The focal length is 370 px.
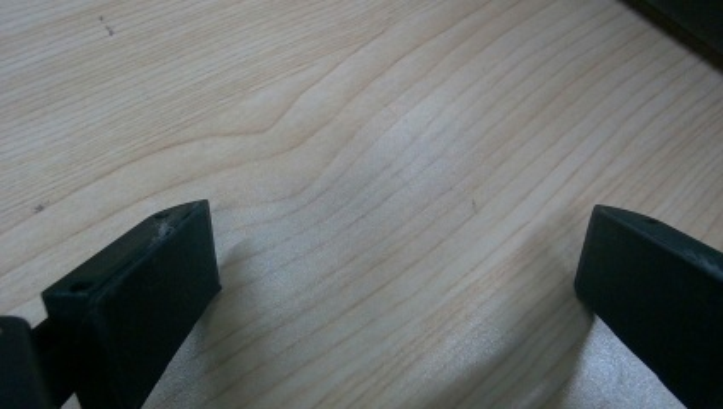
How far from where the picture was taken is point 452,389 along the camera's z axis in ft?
0.280

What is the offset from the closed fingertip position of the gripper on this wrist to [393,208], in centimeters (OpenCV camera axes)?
(-0.1, -0.6, -0.9)

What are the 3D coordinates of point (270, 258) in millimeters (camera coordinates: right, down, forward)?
(-24, 14, 98)

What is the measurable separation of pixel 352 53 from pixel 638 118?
0.317ft

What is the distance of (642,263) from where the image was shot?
69 millimetres

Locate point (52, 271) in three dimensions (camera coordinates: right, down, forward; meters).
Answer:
(-0.081, 0.017, 0.096)

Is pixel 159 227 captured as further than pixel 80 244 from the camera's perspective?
No

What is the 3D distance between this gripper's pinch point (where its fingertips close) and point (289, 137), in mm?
43

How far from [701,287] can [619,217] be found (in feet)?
0.063

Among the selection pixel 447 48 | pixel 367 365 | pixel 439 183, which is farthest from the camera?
pixel 447 48

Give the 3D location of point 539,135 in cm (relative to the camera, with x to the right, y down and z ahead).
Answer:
(5.6, -2.2, 11.5)

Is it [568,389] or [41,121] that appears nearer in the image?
[568,389]

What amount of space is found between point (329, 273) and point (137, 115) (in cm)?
8.2

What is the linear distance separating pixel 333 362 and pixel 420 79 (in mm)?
92

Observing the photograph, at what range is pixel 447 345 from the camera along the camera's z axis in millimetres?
89

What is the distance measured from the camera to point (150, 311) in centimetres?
6.3

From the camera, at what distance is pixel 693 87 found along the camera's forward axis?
0.407ft

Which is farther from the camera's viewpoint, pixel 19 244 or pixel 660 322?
pixel 19 244

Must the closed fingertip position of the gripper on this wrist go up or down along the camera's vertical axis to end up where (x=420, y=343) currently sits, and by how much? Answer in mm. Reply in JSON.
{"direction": "down", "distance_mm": 26}

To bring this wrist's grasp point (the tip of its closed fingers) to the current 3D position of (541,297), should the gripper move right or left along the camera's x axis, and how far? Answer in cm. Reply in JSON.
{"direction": "right", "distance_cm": 3.6}

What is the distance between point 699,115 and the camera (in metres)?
0.119

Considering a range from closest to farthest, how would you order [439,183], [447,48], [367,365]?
[367,365]
[439,183]
[447,48]

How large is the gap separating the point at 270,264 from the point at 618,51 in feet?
0.456

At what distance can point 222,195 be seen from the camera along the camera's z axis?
10.6 centimetres

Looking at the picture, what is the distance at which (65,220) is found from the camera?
0.102 m

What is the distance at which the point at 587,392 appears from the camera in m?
0.085
